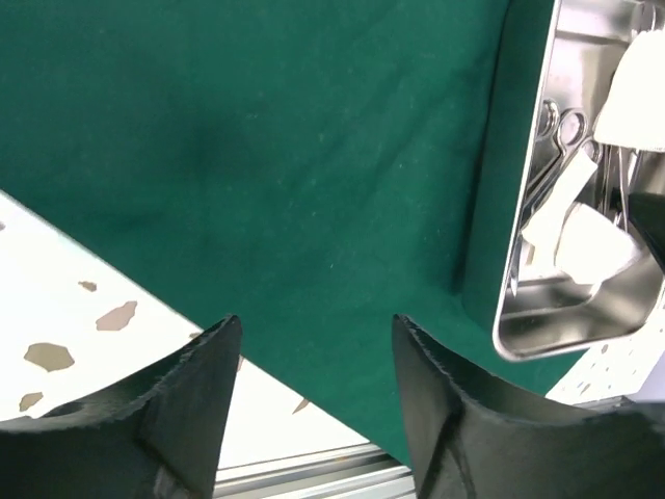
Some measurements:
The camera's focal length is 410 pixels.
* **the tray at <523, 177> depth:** 9.3 inches.
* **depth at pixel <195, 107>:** 7.0 inches.
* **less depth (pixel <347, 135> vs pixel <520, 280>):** Pixel <347, 135>.
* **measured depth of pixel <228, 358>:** 4.9 inches.
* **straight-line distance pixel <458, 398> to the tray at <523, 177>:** 7.7 inches.
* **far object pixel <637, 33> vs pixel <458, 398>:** Pixel <637, 33>.
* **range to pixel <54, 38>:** 5.7 inches.
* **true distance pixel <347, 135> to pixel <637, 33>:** 9.3 inches.
